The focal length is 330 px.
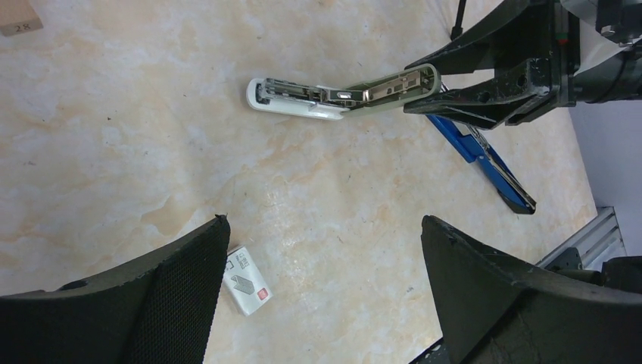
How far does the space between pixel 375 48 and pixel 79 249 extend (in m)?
0.379

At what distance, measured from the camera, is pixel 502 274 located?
8.3 cm

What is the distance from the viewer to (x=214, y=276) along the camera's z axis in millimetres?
126

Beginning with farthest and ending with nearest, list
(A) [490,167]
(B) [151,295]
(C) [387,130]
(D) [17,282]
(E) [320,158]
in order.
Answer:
(A) [490,167]
(C) [387,130]
(E) [320,158]
(D) [17,282]
(B) [151,295]

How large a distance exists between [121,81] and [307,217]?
0.680 feet

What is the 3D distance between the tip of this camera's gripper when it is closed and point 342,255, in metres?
0.218

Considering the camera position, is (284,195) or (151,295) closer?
(151,295)

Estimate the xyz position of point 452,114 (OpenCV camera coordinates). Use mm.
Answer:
(114, -61, 296)

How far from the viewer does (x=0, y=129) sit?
0.230 meters

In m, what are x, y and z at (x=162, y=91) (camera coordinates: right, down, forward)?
(-0.145, -0.080, 0.287)

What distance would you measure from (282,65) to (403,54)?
19.0 centimetres

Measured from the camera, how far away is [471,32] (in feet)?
0.817

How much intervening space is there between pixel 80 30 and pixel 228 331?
0.280 metres

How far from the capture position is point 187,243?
105mm

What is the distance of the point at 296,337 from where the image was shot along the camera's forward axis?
0.319m

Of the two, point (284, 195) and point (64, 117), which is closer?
point (64, 117)

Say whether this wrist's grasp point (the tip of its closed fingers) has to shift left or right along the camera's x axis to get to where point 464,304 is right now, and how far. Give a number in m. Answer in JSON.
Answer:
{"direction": "right", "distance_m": 0.044}

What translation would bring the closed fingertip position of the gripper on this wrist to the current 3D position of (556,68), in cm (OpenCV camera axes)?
(13.8, -8.7, 4.6)

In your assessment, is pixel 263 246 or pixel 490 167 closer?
pixel 263 246

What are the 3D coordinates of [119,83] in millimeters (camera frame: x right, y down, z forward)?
(-173, -83, 271)

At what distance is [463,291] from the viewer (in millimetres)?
104

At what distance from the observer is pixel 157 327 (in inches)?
3.25

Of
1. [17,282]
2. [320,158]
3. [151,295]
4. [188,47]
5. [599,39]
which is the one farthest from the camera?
[320,158]

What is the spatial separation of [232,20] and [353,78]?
0.149m

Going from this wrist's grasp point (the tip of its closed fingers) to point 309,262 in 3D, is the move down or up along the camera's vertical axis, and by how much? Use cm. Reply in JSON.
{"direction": "down", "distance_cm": 6.3}

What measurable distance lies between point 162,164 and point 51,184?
0.077 m

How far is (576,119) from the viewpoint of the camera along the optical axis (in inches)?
27.26
